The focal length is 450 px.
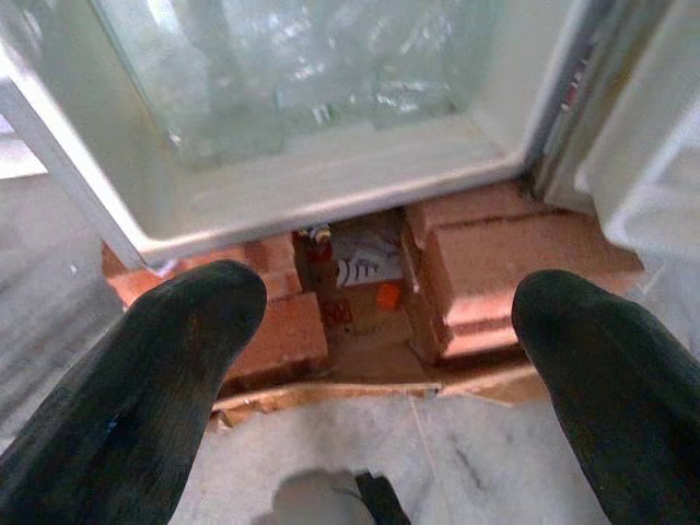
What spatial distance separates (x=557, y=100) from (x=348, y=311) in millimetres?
405

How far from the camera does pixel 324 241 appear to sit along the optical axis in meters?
0.761

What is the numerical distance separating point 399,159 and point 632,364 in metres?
0.462

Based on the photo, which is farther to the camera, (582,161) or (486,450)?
(486,450)

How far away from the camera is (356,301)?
703 mm

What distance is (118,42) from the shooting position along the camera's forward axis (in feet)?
1.265

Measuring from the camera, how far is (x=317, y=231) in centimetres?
74.5

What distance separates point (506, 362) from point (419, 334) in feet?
0.411

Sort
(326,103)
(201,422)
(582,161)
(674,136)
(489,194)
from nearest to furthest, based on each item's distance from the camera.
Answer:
1. (201,422)
2. (674,136)
3. (582,161)
4. (326,103)
5. (489,194)

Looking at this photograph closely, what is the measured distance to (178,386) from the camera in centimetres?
6.8

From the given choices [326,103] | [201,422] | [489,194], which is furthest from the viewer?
[489,194]

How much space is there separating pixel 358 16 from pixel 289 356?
39.8 cm

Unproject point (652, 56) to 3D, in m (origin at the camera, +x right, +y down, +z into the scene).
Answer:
(0.222, -0.152, 0.329)

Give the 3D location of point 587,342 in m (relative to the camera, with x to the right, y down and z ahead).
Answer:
(0.040, 0.014, 0.076)

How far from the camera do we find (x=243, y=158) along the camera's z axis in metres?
0.501

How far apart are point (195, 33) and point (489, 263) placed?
0.369m

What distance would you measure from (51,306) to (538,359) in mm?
823

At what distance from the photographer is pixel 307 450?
59.9 centimetres

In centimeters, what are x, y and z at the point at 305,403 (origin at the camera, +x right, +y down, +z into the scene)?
(-6.5, 19.6, 62.4)

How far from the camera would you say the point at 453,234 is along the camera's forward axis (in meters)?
0.518

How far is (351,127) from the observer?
1.718ft

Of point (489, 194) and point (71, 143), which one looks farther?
point (489, 194)

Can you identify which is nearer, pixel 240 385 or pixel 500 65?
pixel 500 65
